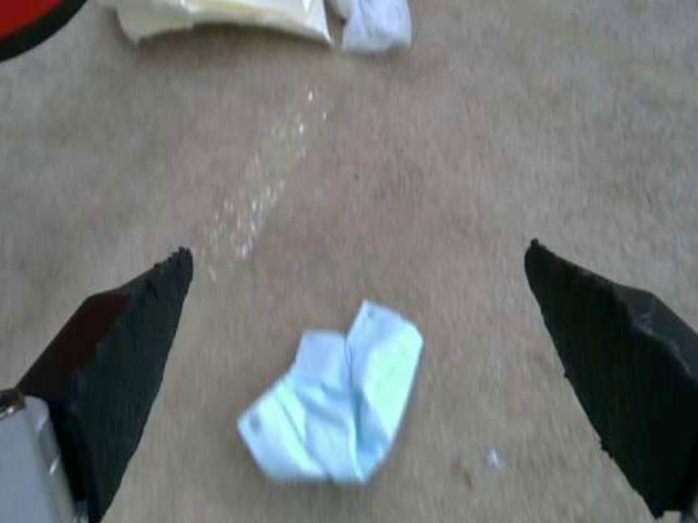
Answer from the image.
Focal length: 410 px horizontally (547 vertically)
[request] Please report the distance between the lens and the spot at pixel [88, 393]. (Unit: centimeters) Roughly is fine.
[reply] 7 centimeters
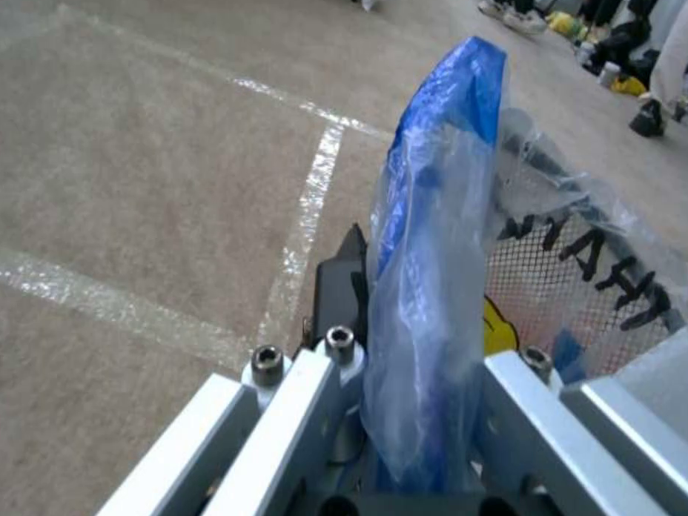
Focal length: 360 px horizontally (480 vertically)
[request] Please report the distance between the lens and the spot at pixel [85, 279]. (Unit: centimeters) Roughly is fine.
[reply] 46 centimeters
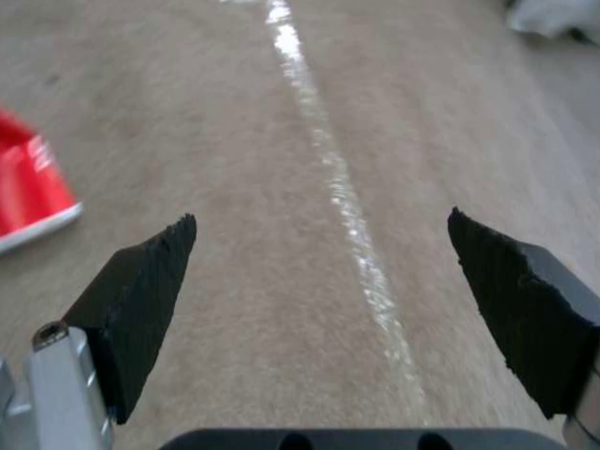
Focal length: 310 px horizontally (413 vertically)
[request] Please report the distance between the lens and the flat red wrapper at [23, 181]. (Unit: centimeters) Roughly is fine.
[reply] 26 centimeters
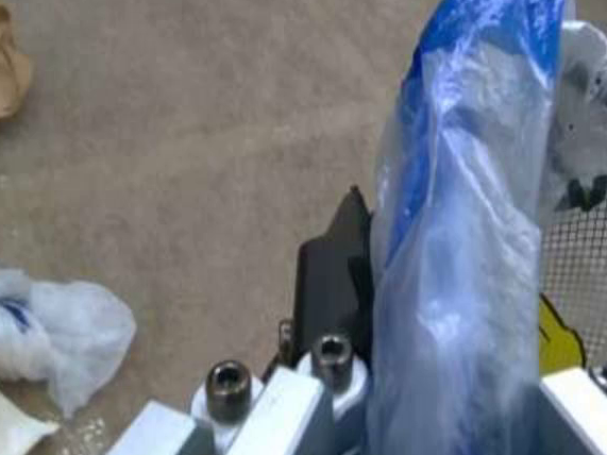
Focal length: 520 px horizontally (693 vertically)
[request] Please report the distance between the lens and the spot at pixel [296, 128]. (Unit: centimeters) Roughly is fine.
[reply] 71 centimeters
